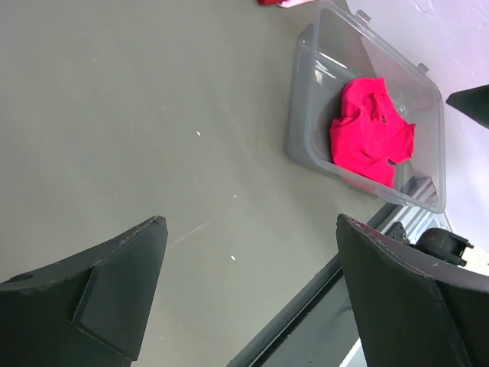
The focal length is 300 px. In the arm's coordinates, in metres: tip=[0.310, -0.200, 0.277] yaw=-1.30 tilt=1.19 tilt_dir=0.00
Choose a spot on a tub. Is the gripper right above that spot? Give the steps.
Tub: at (304, 115)
Spot straight below the gripper: (134, 241)
Error right in the picture ~ 0.249 m
Error up in the picture ~ 0.217 m
Picture right, in the arm's axes = (cos(yaw), sin(yaw)) = (cos(-1.30), sin(-1.30)) = (0.267, -0.964)
Picture up, in the arm's axes = (-sin(yaw), cos(yaw)) = (0.964, 0.267)
Move = error right * picture right + error up * picture up = 0.249 * (0.267, -0.964) + 0.217 * (0.964, 0.267) = (0.276, -0.182) m
New position = tip + move = (0.310, -0.200) + (0.276, -0.182) = (0.586, -0.382) m
Length of the move = sqrt(0.276**2 + (-0.182)**2) = 0.331 m
Lined up (within 0.02 m)? 0.331 >= 0.02, so no
